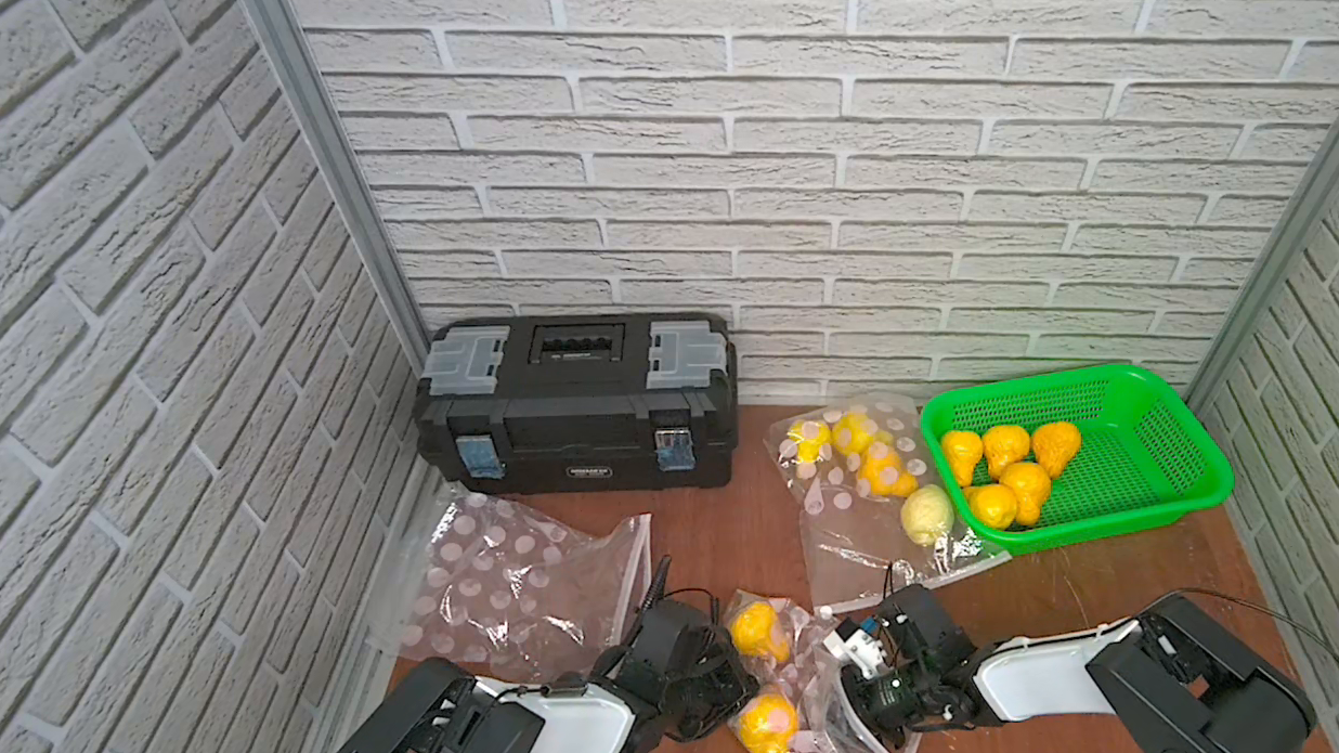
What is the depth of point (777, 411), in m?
1.22
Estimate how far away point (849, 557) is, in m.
1.04
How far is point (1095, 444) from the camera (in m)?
1.18
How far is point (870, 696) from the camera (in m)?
0.83
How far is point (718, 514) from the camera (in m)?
1.10
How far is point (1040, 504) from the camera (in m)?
1.06
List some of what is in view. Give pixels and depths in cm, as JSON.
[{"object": "green plastic basket", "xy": [1096, 451], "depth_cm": 116.4}, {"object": "clear zip bag with pears", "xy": [850, 468], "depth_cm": 107.7}, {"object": "black plastic toolbox", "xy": [556, 404], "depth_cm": 98.8}]
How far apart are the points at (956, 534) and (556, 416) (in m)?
0.53
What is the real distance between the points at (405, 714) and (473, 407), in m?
0.57
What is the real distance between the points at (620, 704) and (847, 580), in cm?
43.9
